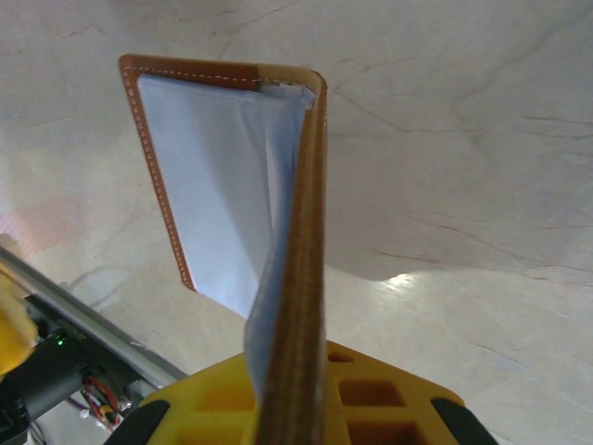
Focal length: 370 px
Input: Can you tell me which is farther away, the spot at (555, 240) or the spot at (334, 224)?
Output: spot at (334, 224)
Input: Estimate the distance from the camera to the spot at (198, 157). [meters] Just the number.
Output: 0.119
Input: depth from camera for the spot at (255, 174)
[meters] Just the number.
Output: 0.111
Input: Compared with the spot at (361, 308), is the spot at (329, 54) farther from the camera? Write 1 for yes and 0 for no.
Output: 0
